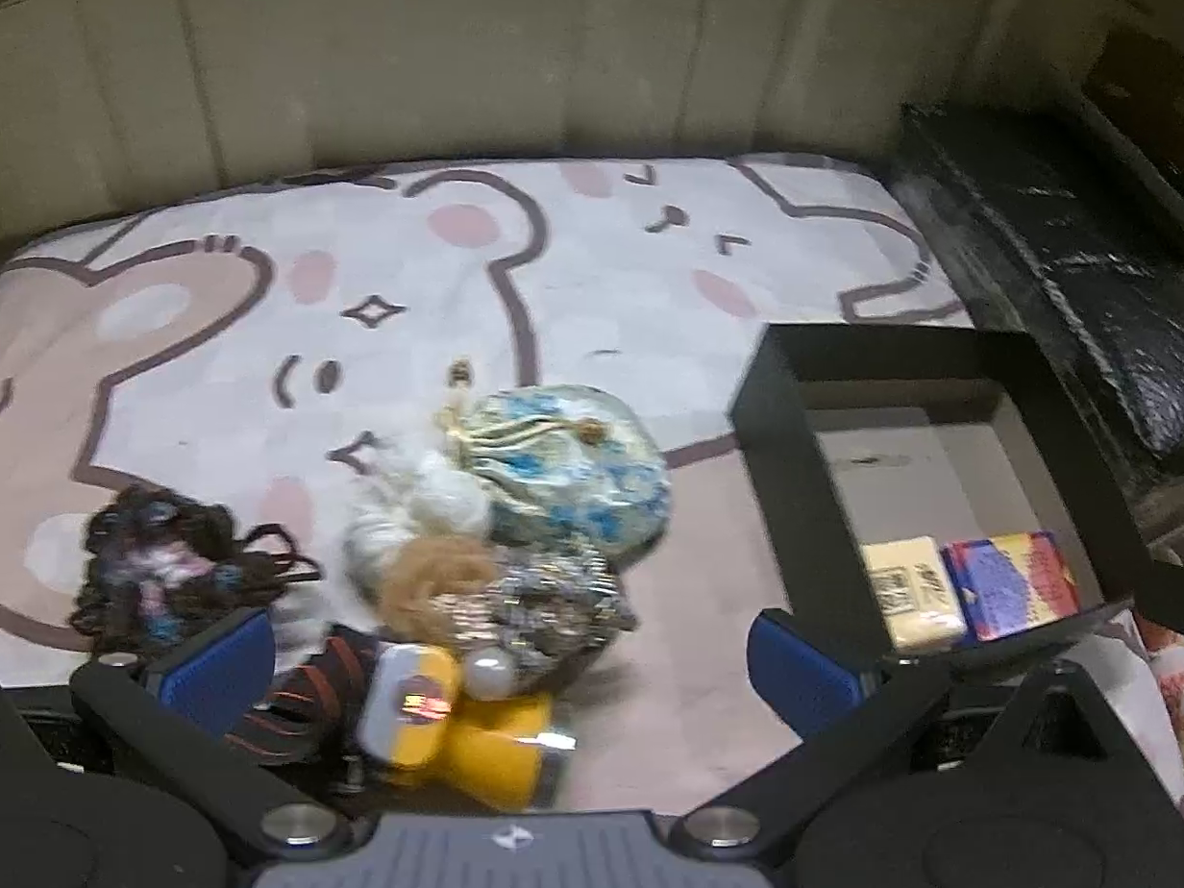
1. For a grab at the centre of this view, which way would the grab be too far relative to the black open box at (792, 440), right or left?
left
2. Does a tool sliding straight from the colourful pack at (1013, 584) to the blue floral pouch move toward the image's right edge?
no
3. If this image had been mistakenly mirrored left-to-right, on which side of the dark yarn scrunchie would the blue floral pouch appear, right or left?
left
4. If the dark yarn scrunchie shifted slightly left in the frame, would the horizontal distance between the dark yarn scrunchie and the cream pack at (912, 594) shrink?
no
